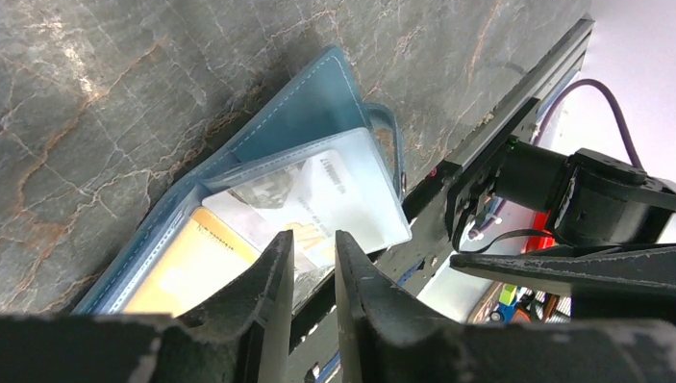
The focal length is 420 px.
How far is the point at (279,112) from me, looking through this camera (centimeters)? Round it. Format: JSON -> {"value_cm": 16}
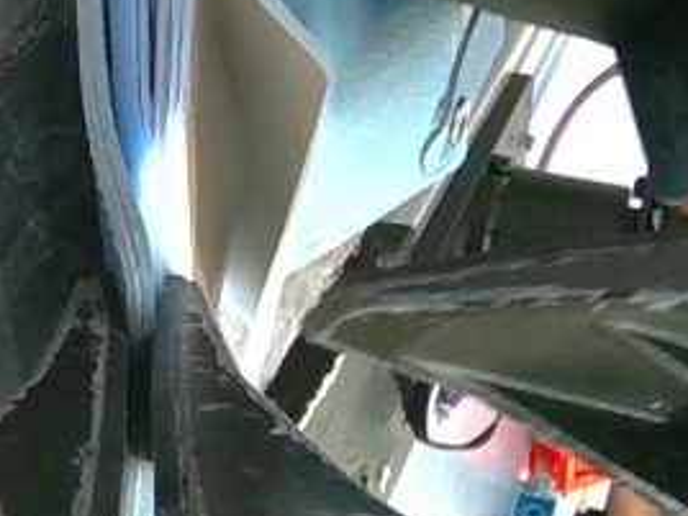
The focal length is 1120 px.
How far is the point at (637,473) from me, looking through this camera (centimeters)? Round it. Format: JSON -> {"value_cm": 17}
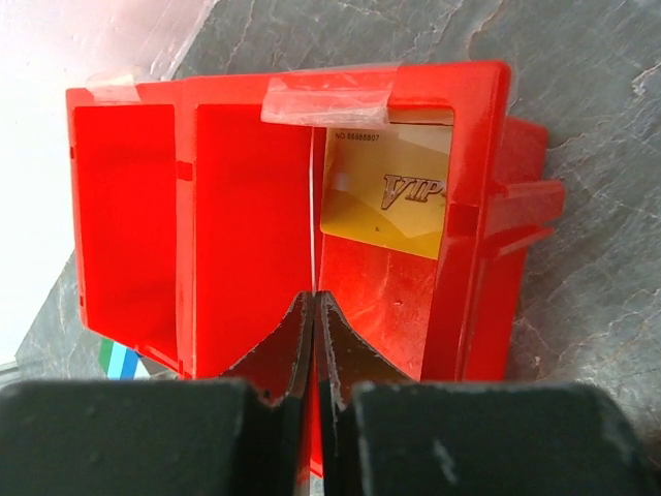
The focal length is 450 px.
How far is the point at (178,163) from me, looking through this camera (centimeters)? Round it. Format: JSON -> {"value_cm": 17}
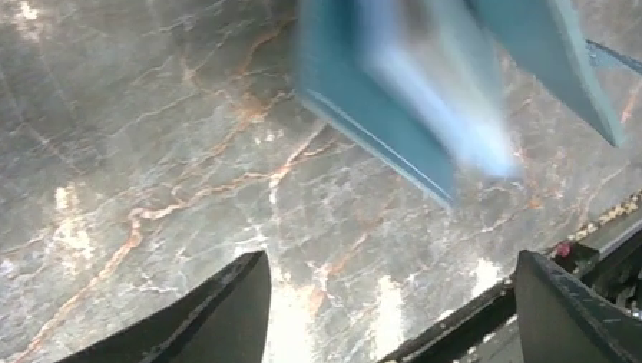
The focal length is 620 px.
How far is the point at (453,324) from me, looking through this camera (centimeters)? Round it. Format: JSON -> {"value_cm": 33}
